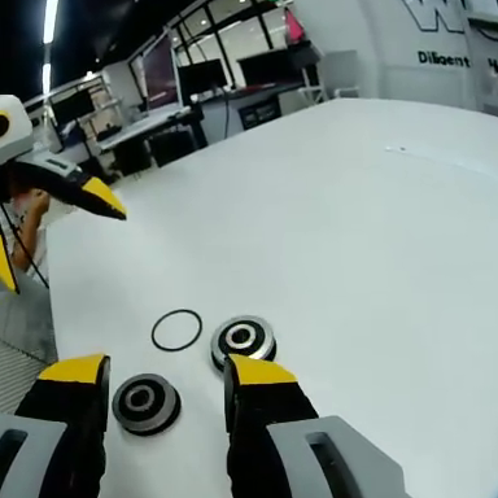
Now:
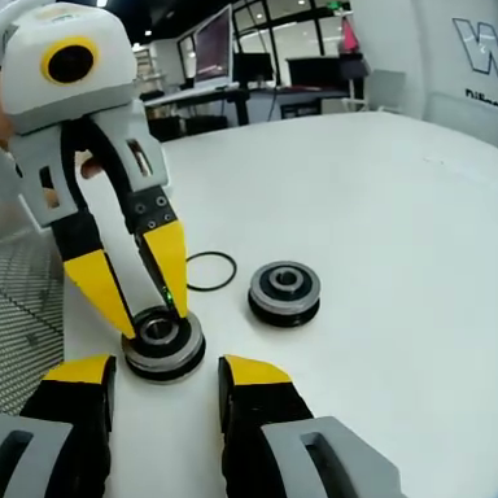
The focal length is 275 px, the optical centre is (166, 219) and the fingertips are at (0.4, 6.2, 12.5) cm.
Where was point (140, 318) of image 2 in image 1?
[123, 388]
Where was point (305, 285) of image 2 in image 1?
[258, 339]
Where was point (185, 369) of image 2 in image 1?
[164, 425]
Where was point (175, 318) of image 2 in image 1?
[151, 385]
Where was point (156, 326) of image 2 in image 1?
[136, 395]
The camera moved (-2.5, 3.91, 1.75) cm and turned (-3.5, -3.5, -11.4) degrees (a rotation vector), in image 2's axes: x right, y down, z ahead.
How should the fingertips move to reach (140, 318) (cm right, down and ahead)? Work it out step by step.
Same point in image 1: (123, 388)
Lens distortion: too large to triangulate
Depth by eye ≈ 13.9 cm
Right of the camera ≈ -1.4 cm
Down from the camera ≈ 5.2 cm
From the fingertips = (right, down, depth) - fingertips = (-1.4, 5.2, 13.9) - (0.4, 6.2, 12.5) = (-1.8, -1.0, 1.4) cm
Between the fingers? maybe
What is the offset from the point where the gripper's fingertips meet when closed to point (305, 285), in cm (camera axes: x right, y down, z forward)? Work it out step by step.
Same point in image 1: (258, 339)
Lens distortion: too large to triangulate
Depth by eye ≈ 13.5 cm
Right of the camera ≈ 7.6 cm
Down from the camera ≈ 3.6 cm
From the fingertips = (right, down, depth) - fingertips = (7.6, 3.6, 13.5) - (0.4, 6.2, 12.5) = (7.2, -2.6, 1.0) cm
Between the fingers? no
